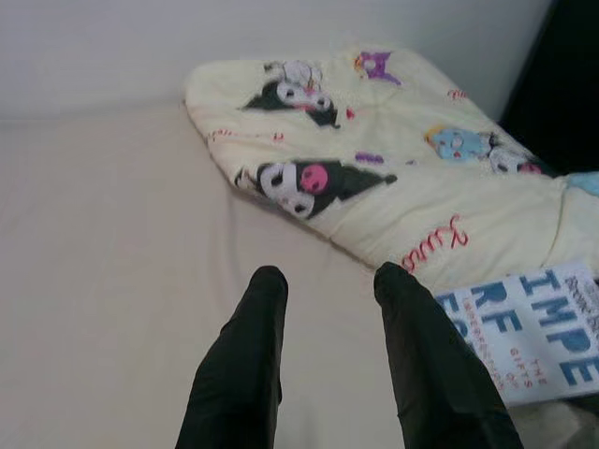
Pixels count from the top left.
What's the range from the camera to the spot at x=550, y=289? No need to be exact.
The spot at x=550, y=289 sits about 47 centimetres away.
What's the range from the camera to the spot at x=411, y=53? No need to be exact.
The spot at x=411, y=53 sits about 94 centimetres away.
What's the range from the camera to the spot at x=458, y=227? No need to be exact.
The spot at x=458, y=227 sits about 52 centimetres away.
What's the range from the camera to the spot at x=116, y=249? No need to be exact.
The spot at x=116, y=249 sits about 59 centimetres away.
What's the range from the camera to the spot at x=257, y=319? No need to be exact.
The spot at x=257, y=319 sits about 8 centimetres away.
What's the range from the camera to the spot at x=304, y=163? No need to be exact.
The spot at x=304, y=163 sits about 57 centimetres away.
